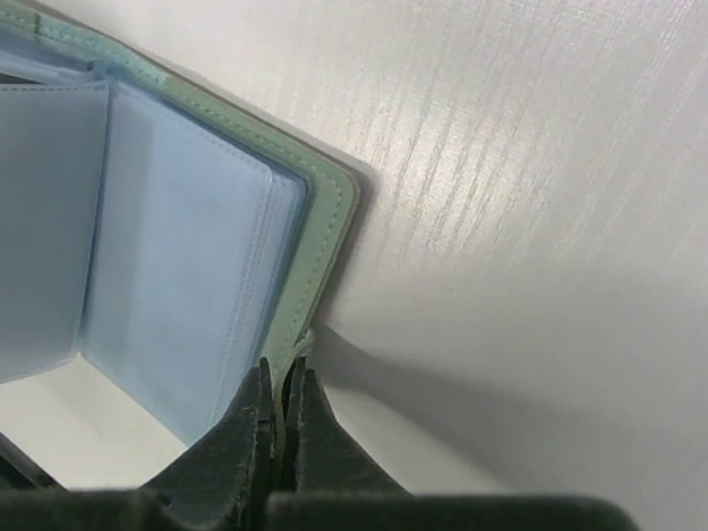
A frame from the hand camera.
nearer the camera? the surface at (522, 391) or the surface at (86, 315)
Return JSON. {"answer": "surface at (522, 391)"}
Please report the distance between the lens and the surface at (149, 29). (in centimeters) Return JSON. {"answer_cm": 15.5}
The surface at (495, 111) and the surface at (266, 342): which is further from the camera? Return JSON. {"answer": "surface at (266, 342)"}
